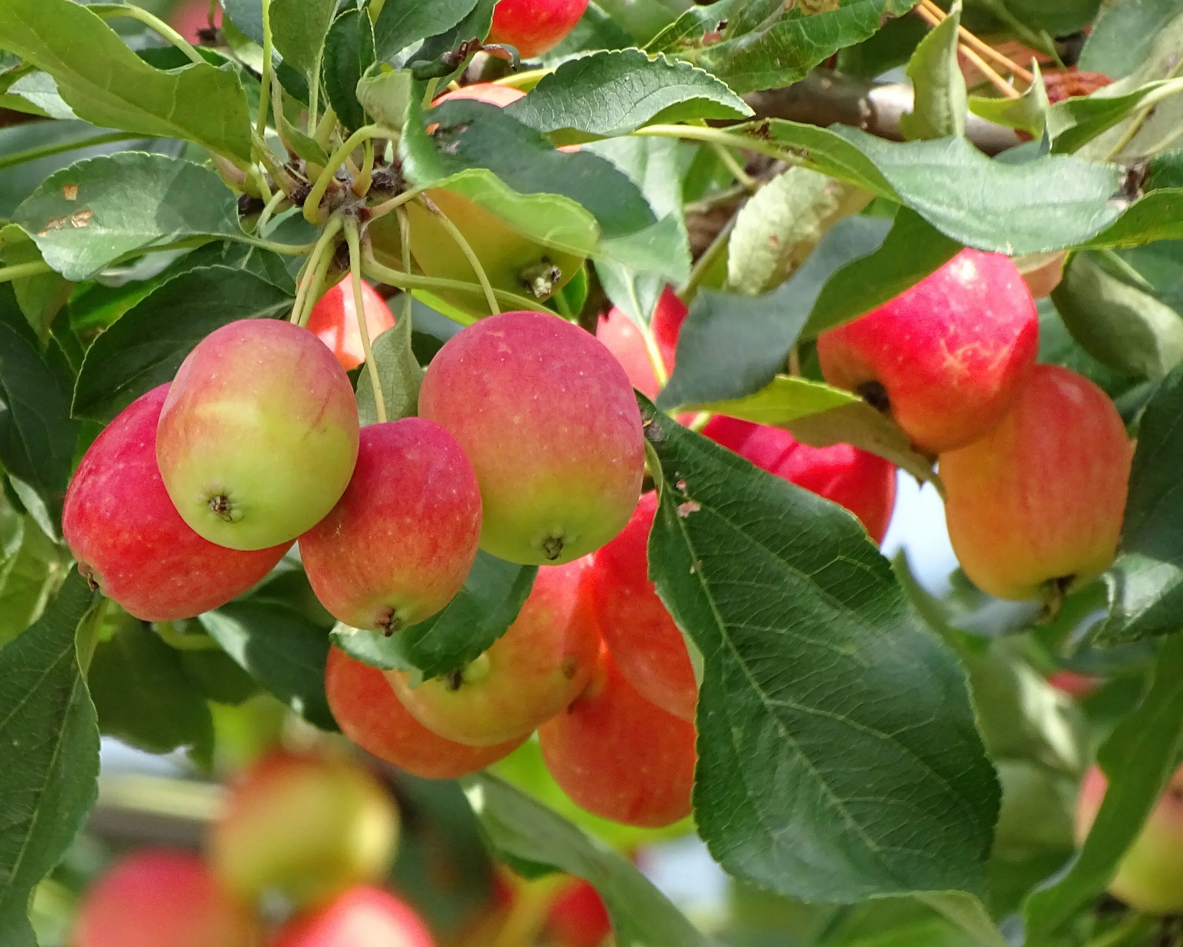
Give me a length estimate for the green leaf @ x=812, y=690. Reply in plain English. I'd guess 9.3 cm.
How wide should I open the fingers to get around the green leaf @ x=812, y=690? Reply in plain English. Close to 4.3 cm.
Measure the apple stem @ x=362, y=315 for me, longest side. Reply in plain English. It's about 3.0 cm long.
